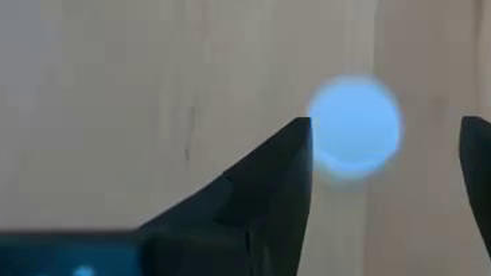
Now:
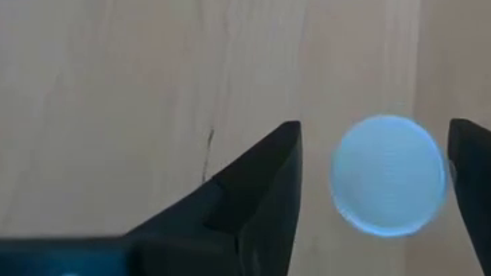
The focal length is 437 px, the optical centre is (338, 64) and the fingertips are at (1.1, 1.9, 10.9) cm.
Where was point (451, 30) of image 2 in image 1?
[403, 28]
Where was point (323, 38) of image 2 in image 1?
[290, 37]
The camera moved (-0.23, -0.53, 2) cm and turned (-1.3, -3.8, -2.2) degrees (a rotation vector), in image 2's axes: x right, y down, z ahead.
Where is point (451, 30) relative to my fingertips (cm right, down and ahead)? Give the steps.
Match in image 1: (403, 28)
Lens distortion: small
Corrected for the turn = (403, 28) rotated by (1.3, 3.8, 2.2) degrees = (435, 21)
Disparity in x = 435 − 451 = -16 px
Pixels from centre = 435 − 338 = 97 px
Depth = (focal length × move right − pixels from centre × move ahead) ÷ disparity = (437 × (-0.23) − 97 × 2) ÷ (-16) = (-100.51 − 194) ÷ (-16) = -294.51 ÷ (-16) = 18.4 cm
Right of the camera = (x − centre x) × depth ÷ focal length = (451 − 338) × 18.4 ÷ 437 = 4.8 cm
Down from the camera = (y − centre y) × depth ÷ focal length = (30 − 64) × 18.4 ÷ 437 = -1.4 cm
Offset = (right, down, depth) − fingertips = (4.8, -1.4, 18.4) − (1.1, 1.9, 10.9) = (3.7, -3.3, 7.5) cm
Would the fingertips close on that exact spot? no
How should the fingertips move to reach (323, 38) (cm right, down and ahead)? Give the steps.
Match in image 1: (290, 37)
Lens distortion: small, but the parallax is too slight for a reliable depth
Depth by eye ≈ 17.7 cm
Right of the camera = (x − centre x) × depth ÷ focal length = (323 − 338) × 17.7 ÷ 437 = -0.6 cm
Down from the camera = (y − centre y) × depth ÷ focal length = (38 − 64) × 17.7 ÷ 437 = -1.1 cm
Offset = (right, down, depth) − fingertips = (-0.6, -1.1, 17.7) − (1.1, 1.9, 10.9) = (-1.7, -3.0, 6.8) cm
Would the fingertips close on that exact spot? no
